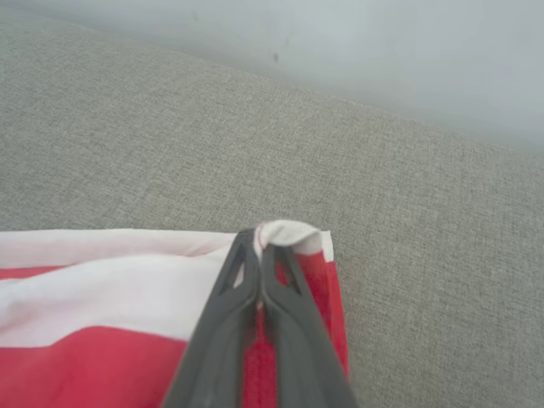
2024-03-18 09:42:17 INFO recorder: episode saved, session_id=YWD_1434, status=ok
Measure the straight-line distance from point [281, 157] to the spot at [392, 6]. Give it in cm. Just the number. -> 19.7
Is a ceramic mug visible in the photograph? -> No, there is no ceramic mug in view.
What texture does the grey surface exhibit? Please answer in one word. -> Woven
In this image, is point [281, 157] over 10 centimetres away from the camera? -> yep
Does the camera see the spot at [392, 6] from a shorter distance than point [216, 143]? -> nope
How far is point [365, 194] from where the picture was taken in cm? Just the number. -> 20.2
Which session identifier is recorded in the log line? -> The identifier is YWD_1434.
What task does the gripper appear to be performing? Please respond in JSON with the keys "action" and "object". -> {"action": "grasping", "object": "red and white cloth"}
